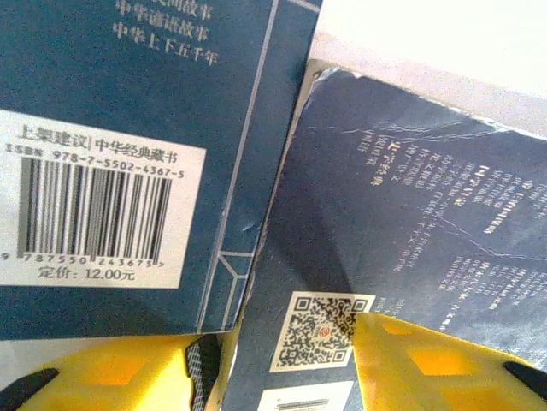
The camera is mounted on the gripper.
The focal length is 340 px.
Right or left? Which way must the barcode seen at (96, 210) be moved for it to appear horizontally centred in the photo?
right
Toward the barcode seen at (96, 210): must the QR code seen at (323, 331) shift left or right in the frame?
left
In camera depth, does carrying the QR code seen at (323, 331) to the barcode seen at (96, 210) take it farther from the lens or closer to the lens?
closer
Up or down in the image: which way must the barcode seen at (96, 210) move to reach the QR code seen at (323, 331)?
down
